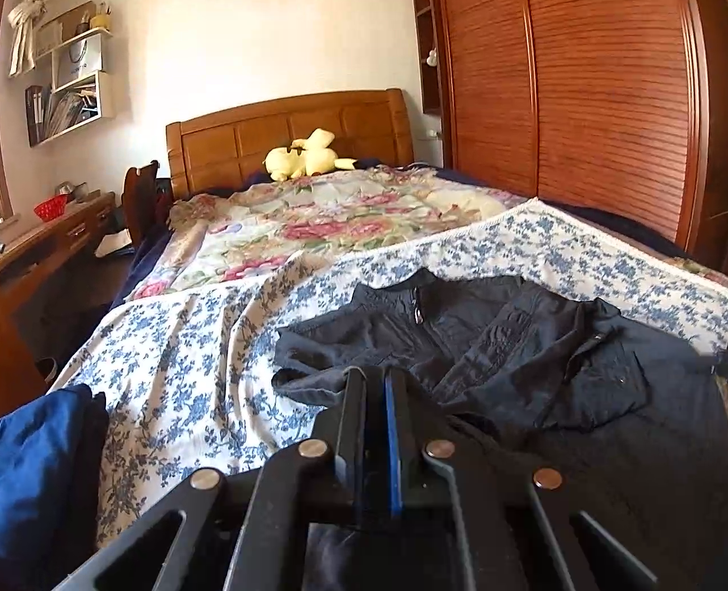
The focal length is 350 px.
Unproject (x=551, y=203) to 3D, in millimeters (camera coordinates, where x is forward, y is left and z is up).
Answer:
(1018, -627, 305)

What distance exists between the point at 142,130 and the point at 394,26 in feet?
5.48

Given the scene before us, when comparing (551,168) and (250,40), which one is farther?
(250,40)

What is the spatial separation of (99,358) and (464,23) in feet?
6.41

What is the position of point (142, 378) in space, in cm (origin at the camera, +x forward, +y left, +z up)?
(52.1, 39.6, -15.0)

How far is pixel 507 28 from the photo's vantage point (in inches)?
40.95

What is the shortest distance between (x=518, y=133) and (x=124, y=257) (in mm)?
1816

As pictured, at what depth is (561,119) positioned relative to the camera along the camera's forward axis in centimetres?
98.8

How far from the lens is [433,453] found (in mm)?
75

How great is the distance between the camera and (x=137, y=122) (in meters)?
1.54

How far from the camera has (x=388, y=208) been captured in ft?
4.25

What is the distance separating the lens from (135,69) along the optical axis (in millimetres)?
1383

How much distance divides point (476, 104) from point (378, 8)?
1.00 m

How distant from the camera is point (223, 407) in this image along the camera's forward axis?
18.03 inches

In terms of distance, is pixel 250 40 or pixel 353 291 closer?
pixel 353 291

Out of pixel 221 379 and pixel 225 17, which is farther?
pixel 225 17

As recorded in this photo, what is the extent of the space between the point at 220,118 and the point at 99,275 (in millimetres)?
1085

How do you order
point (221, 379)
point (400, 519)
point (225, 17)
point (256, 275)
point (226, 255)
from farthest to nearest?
point (225, 17) → point (226, 255) → point (256, 275) → point (221, 379) → point (400, 519)

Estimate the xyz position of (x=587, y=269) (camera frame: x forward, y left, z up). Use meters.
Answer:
(0.680, -0.511, 0.057)

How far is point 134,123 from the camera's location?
60.50 inches

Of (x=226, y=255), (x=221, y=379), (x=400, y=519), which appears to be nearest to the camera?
(x=400, y=519)

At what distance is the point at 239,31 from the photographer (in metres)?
1.50

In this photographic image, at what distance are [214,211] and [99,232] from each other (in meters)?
0.71
